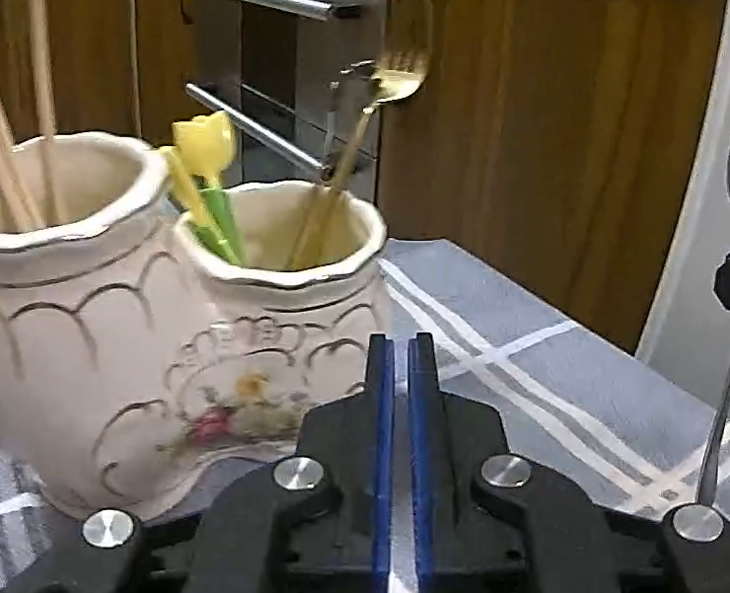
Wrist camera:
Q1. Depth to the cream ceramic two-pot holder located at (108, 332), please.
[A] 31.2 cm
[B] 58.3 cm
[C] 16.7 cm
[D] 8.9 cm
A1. C

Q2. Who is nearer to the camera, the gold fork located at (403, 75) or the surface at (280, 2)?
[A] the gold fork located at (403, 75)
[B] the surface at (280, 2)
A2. A

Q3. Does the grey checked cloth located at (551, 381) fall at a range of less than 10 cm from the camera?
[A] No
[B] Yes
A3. A

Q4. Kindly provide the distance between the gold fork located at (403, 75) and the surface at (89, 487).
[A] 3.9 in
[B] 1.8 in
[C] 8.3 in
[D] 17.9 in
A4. C

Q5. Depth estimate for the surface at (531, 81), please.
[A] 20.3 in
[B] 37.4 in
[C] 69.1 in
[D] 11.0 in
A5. A

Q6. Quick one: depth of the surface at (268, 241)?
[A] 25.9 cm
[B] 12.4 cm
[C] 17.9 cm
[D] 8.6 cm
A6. A

